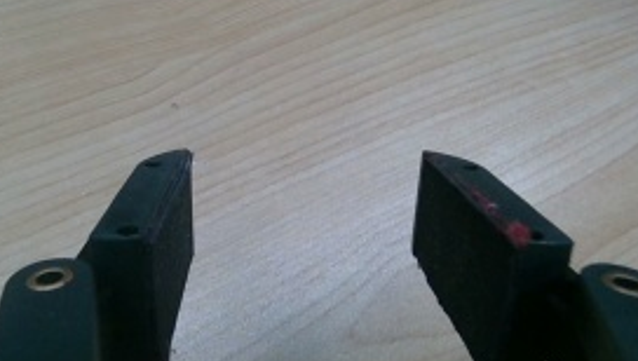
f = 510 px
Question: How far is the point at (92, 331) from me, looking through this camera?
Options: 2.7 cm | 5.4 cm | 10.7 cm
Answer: 5.4 cm

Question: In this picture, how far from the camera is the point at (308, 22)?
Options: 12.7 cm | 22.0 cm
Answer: 22.0 cm

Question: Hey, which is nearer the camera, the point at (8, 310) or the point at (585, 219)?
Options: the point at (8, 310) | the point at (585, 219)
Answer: the point at (8, 310)

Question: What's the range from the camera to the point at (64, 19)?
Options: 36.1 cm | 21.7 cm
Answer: 21.7 cm

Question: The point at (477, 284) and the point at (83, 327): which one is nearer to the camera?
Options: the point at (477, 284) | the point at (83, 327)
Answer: the point at (83, 327)

